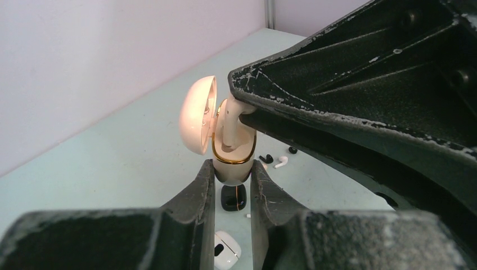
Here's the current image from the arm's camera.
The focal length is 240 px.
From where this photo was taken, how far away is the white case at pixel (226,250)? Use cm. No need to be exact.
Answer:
35 cm
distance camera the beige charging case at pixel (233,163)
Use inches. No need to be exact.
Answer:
5 in
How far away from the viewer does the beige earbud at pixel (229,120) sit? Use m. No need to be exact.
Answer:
0.12 m
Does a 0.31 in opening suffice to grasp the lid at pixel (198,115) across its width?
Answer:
no
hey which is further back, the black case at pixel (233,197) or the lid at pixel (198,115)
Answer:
the black case
